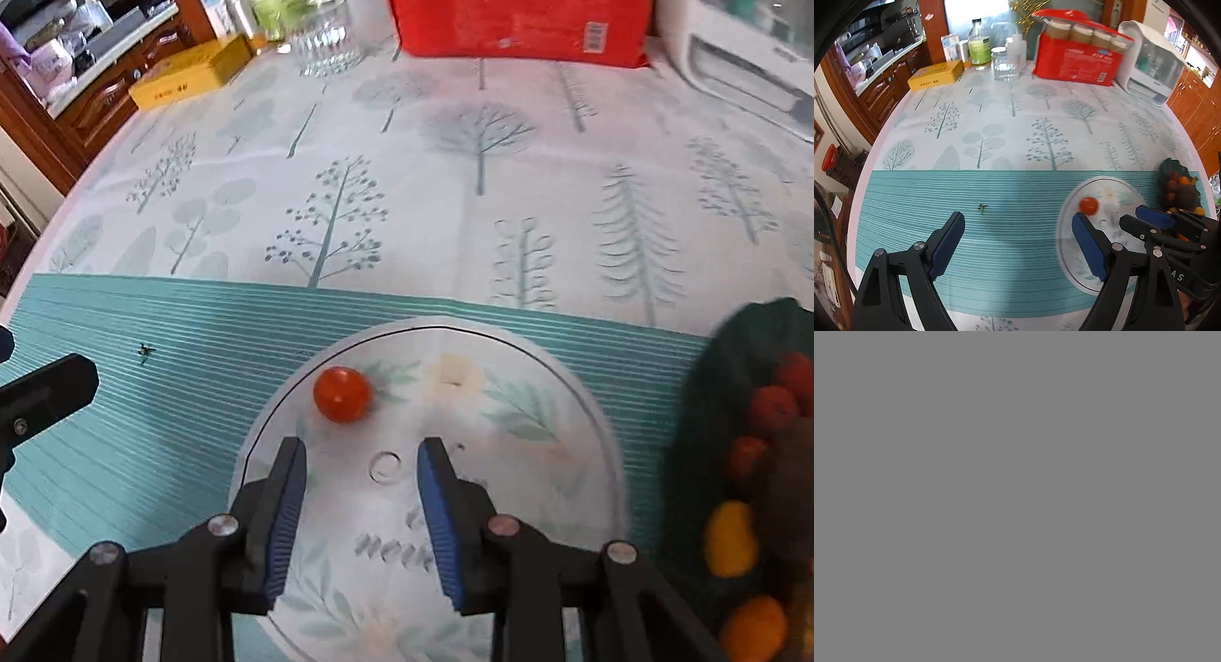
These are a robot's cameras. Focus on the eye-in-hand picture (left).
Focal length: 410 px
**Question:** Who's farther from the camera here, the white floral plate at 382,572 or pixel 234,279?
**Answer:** Pixel 234,279

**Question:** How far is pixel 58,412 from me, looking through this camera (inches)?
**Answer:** Around 3.5 in

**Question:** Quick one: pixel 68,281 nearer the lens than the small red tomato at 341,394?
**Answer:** Nope

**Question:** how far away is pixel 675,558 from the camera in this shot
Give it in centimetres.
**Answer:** Around 14.1 cm

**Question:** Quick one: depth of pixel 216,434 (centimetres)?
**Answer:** Around 20.9 cm

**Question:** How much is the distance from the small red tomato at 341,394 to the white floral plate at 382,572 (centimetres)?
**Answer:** Around 8.8 cm

